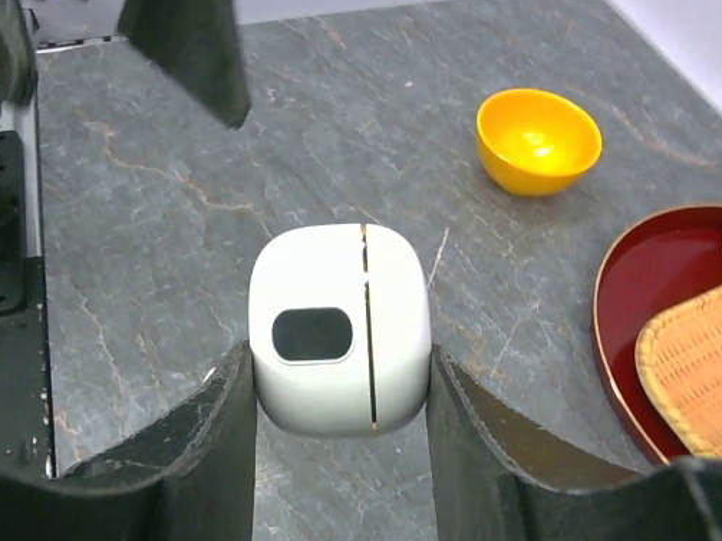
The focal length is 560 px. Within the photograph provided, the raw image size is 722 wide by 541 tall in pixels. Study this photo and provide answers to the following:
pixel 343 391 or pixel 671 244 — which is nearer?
pixel 343 391

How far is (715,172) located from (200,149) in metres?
0.52

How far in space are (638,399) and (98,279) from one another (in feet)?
1.38

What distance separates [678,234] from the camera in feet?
1.67

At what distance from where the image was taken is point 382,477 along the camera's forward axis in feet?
1.21

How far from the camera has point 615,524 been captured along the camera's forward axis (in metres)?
0.04

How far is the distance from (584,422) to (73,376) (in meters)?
0.37

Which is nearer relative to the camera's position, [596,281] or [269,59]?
[596,281]

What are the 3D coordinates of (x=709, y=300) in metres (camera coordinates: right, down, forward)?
(0.277, 0.024, 0.444)

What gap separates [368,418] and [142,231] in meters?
0.39

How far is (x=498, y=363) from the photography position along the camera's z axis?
42.7cm

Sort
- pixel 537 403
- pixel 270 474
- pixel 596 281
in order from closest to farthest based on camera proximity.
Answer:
pixel 270 474 → pixel 537 403 → pixel 596 281

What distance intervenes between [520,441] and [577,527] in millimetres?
37

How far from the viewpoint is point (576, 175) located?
1.550ft

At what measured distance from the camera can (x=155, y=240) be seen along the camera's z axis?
46.6 centimetres

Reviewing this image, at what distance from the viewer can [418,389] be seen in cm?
13.4

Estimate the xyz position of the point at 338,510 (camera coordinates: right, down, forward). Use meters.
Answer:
(-0.015, 0.154, 0.356)

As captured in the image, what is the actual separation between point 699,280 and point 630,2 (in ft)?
1.49

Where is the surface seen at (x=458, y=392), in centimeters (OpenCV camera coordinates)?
(1.9, 2.4, 10.9)

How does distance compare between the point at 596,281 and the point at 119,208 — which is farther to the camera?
the point at 119,208

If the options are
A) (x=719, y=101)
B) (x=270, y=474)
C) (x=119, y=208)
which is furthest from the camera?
(x=719, y=101)

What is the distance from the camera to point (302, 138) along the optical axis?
1.807 feet

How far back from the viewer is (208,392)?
110 millimetres
